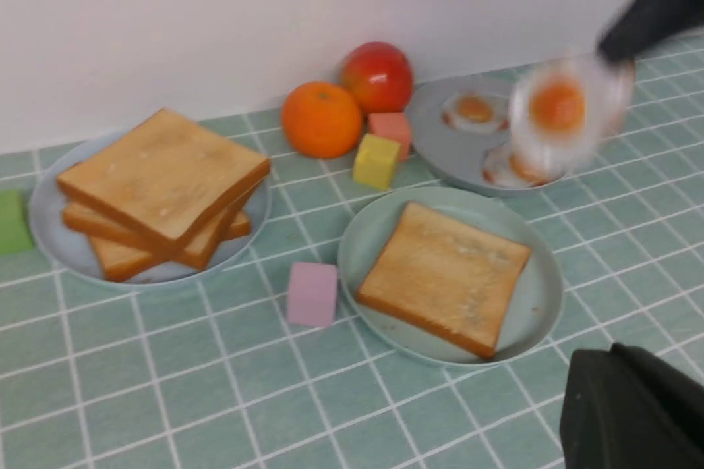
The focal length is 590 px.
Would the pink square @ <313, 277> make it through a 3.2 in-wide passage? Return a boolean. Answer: True
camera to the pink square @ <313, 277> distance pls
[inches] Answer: 17.7 in
